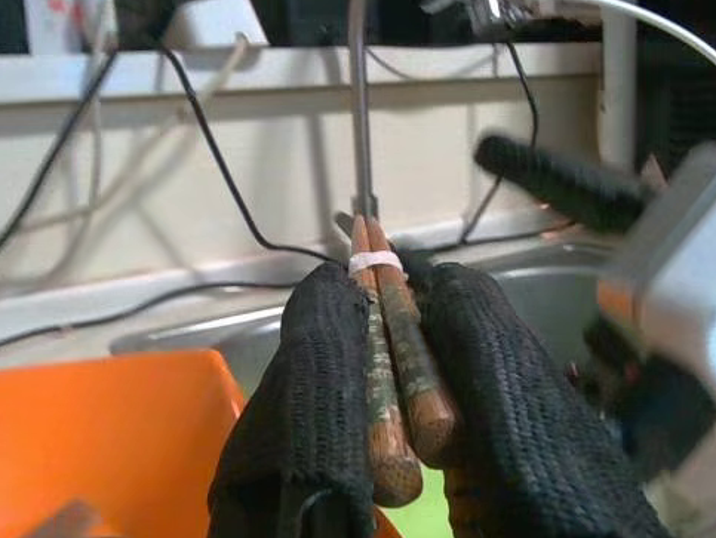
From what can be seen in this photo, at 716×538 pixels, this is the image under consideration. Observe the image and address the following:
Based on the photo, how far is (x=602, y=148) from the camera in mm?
726

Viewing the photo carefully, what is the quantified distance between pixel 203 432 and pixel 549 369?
0.679 feet

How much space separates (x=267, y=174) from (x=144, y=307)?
18.3 cm

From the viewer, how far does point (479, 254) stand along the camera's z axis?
27.88 inches

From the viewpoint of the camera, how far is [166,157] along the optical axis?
1.871 ft

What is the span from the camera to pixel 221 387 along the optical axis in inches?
9.90

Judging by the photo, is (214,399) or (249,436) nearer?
(249,436)

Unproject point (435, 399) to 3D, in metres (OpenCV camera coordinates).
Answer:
(0.009, 0.015, 0.071)

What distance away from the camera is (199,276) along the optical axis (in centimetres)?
60.2

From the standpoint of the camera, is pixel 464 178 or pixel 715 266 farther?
pixel 464 178

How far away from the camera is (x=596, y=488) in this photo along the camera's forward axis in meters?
0.057

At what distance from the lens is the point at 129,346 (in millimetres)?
488

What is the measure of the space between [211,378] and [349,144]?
1.440 ft

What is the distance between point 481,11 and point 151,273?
386 mm

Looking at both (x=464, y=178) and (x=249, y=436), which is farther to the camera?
(x=464, y=178)

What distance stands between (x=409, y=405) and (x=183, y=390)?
0.721 feet

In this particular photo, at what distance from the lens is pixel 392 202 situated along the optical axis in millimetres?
697

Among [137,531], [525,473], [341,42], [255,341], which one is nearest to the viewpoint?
[525,473]

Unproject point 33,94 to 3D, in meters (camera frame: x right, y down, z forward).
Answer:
(-0.267, -0.144, 0.478)

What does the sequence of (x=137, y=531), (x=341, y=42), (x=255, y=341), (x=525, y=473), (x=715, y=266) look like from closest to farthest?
1. (x=525, y=473)
2. (x=715, y=266)
3. (x=137, y=531)
4. (x=255, y=341)
5. (x=341, y=42)

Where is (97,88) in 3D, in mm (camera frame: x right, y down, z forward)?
(-214, -148, 479)

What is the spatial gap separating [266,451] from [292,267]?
1.889 feet

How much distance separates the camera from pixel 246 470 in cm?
6.1
